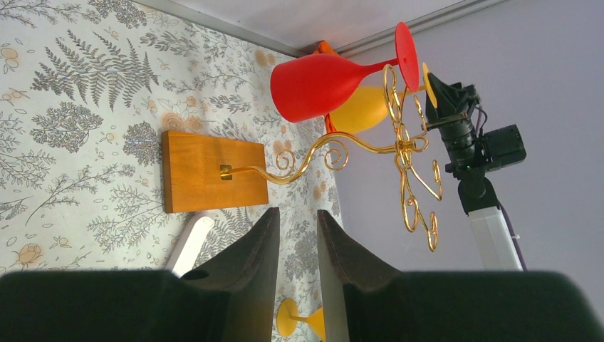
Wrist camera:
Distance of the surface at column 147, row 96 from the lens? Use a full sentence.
Relative to the camera, the surface at column 147, row 96 sits at a depth of 44.1 centimetres.

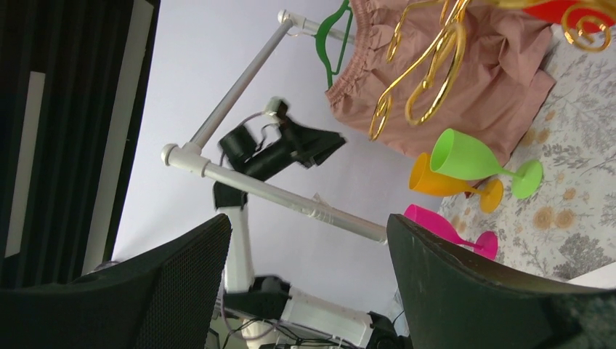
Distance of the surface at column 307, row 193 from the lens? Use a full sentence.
Relative to the camera, the surface at column 307, row 193 sits at a depth of 94.9 centimetres.

